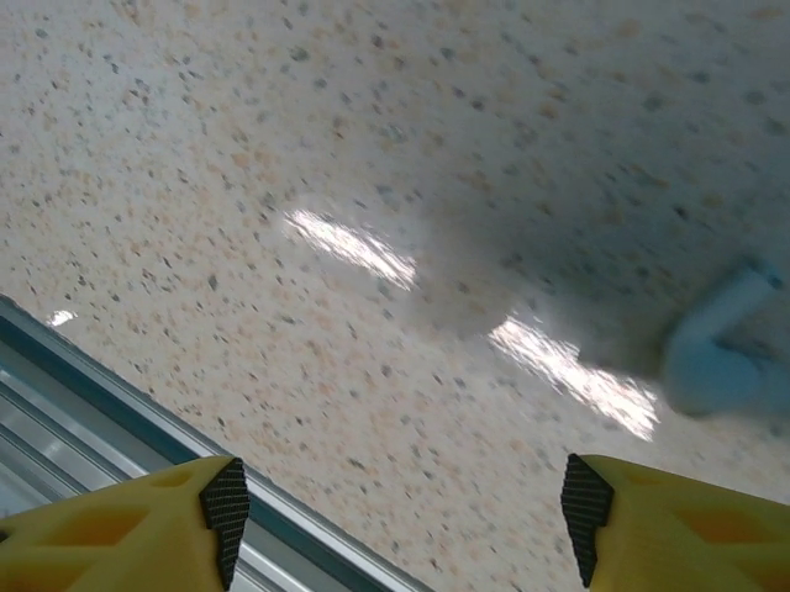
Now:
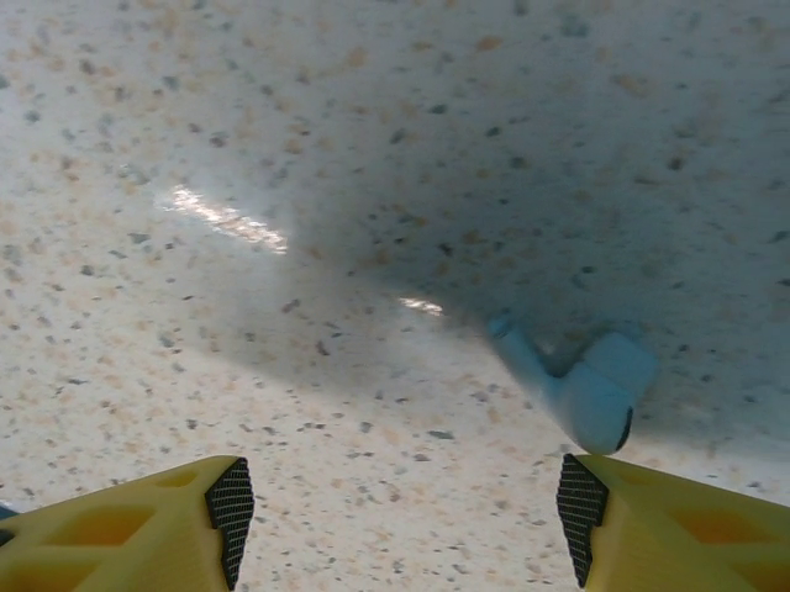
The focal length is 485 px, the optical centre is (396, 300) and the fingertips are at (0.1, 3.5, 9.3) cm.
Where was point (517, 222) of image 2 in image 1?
[765, 188]
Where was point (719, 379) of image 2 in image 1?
out of view
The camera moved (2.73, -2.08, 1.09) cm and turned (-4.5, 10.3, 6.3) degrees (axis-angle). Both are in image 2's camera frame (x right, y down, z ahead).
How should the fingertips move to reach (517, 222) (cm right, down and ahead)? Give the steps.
Same point in image 1: (765, 188)
Lens distortion: small
Without the rotation = (765, 188) rotated by (4.5, -10.3, -6.3) degrees = (635, 129)
Shift in x = 635 - 517 = 118 px
Pixels from centre = 635 - 396 = 239 px
Depth = (focal length * move right - pixels from centre * move ahead) / shift = (485 * 2.73 - 239 * 1.09) / 118 = (1324.05 - 260.51) / 118 = 1063.54 / 118 = 9.0 cm
Right of the camera = (x - centre x) * depth / focal length = (517 - 396) * 9.0 / 485 = 2.2 cm
Down from the camera = (y - centre y) * depth / focal length = (222 - 300) * 9.0 / 485 = -1.4 cm
From the fingertips = (right, down, depth) - fingertips = (2.2, -1.4, 9.0) - (0.1, 3.5, 9.3) = (2.1, -4.9, -0.3) cm
Is that point where the fingertips would close? no
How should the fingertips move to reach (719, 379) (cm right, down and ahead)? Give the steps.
Same point in image 1: out of view, so can't triangulate
Depth by eye ≈ 9.3 cm
Right of the camera = (x - centre x) * depth / focal length = (719 - 396) * 9.3 / 485 = 6.2 cm
Down from the camera = (y - centre y) * depth / focal length = (379 - 300) * 9.3 / 485 = 1.5 cm
From the fingertips = (right, down, depth) - fingertips = (6.2, 1.5, 9.3) - (0.1, 3.5, 9.3) = (6.1, -2.0, 0.0) cm
Is that point where the fingertips would close? no
